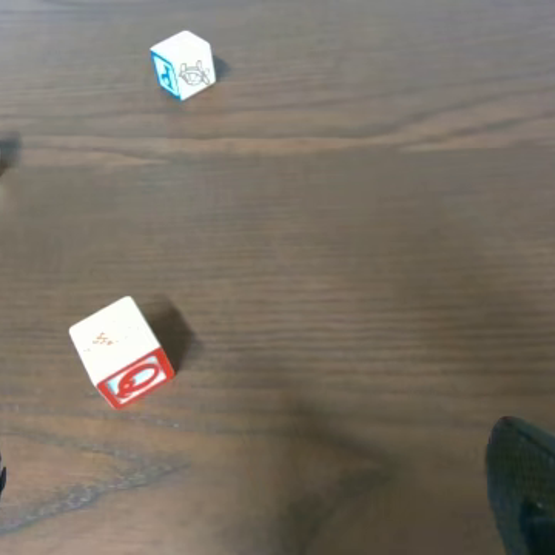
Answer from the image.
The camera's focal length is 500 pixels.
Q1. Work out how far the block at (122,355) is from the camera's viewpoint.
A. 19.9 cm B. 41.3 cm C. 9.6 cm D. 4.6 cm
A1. A

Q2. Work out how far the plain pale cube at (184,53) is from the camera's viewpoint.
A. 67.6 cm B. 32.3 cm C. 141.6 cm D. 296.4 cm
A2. B

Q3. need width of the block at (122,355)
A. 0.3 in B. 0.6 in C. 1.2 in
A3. C

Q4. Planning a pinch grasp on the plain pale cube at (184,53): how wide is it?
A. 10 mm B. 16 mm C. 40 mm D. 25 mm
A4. C

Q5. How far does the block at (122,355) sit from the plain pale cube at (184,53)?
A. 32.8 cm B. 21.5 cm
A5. B

